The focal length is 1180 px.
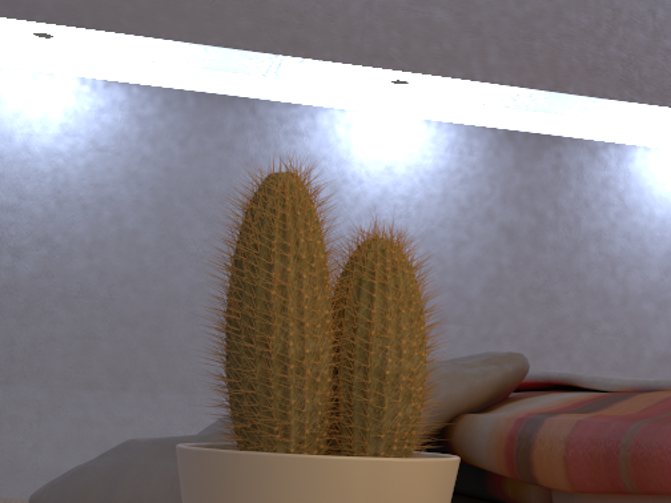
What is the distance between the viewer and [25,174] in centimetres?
317

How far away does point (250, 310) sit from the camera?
580 millimetres

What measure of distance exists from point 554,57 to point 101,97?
1247mm

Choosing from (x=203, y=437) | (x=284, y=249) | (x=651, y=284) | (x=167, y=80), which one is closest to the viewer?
(x=284, y=249)

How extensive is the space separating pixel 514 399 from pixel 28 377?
201 cm

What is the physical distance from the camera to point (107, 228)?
3.20 metres

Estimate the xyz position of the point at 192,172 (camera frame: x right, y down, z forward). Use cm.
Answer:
(-39, -21, 327)

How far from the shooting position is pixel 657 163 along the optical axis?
3592 millimetres

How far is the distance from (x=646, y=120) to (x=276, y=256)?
3.13 meters

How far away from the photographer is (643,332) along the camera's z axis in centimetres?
351

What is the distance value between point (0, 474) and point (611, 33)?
2.05 m

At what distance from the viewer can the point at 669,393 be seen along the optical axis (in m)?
1.08

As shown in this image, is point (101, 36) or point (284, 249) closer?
point (284, 249)

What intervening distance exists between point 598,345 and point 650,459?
2660 mm

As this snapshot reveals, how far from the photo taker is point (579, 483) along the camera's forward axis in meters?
1.00

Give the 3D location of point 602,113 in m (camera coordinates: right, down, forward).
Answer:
(0.80, -0.41, 3.49)

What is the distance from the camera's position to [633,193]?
3.56 meters

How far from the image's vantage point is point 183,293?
3.22 metres

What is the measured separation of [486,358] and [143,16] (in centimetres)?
194

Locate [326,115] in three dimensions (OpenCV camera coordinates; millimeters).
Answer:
(-22, -385, 3373)

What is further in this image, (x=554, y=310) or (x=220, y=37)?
(x=554, y=310)

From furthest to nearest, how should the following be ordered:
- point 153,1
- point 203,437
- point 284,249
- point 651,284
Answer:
point 651,284
point 153,1
point 203,437
point 284,249
